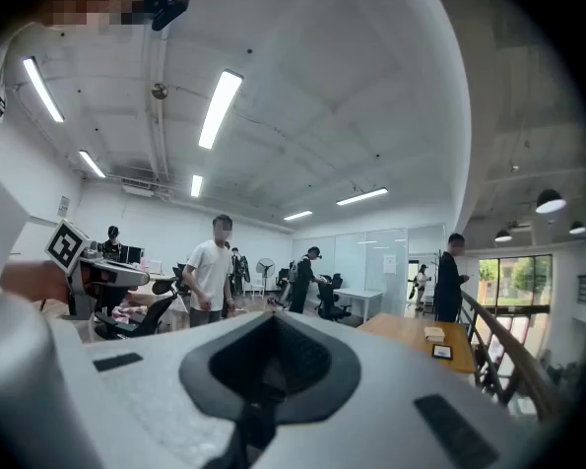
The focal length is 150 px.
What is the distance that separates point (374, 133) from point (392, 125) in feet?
1.190

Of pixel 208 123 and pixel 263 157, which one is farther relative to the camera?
pixel 263 157

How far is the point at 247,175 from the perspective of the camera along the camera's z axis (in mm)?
4001

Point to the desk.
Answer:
[413,332]

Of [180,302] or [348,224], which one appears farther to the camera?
[348,224]

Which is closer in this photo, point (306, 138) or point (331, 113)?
point (331, 113)

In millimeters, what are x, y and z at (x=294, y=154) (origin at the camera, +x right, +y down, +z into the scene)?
(69, -1851, 3212)

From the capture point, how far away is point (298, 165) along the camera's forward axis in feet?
11.750

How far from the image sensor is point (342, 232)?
475.0cm

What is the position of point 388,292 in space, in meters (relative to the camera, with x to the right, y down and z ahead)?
(2.470, 1.443, 3.356)

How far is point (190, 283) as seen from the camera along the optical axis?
1.148m

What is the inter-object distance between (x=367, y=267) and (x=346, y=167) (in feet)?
8.876

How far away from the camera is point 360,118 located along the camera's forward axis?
7.025 ft

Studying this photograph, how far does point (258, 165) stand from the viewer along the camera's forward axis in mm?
3556

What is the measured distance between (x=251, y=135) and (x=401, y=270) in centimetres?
458.8

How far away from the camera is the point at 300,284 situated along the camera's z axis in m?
2.512

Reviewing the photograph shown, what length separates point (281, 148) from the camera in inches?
119.07

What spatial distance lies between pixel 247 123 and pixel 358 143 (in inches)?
86.40
